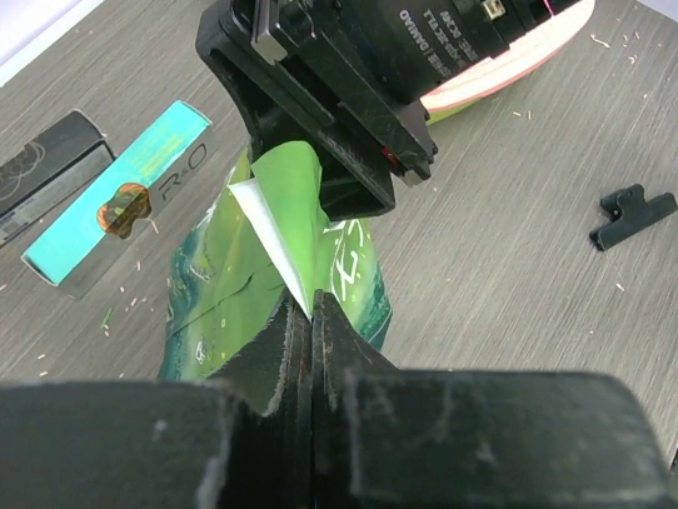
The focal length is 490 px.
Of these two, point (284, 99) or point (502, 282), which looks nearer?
point (284, 99)

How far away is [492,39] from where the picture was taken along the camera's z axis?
0.15 metres

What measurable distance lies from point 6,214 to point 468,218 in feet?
1.33

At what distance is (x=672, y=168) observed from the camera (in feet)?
1.70

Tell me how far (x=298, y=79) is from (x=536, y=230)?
15.03 inches

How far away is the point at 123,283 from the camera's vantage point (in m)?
0.42

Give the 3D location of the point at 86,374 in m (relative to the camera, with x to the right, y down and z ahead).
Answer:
(-0.206, 0.098, 0.394)

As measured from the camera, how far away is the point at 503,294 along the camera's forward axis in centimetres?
45.3

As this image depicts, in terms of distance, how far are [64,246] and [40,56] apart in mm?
242

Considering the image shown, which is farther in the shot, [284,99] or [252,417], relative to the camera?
[284,99]

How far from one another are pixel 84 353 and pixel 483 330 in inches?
13.41

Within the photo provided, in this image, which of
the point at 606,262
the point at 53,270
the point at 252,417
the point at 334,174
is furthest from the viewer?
the point at 606,262

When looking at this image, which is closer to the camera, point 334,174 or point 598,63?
point 334,174

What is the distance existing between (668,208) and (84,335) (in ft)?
1.83

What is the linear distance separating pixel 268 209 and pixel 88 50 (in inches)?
18.42

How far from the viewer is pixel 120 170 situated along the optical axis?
0.40 metres

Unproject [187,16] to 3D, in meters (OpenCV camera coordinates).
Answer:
(-0.166, -0.259, 0.519)

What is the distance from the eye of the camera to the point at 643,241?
0.48 metres

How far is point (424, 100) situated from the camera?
410 mm

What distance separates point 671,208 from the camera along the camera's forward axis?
1.619 feet

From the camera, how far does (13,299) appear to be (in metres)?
0.41

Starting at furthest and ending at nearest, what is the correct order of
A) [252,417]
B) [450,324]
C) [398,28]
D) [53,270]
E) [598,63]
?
1. [598,63]
2. [450,324]
3. [53,270]
4. [398,28]
5. [252,417]

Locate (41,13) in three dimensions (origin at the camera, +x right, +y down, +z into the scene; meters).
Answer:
(-0.318, -0.258, 0.502)
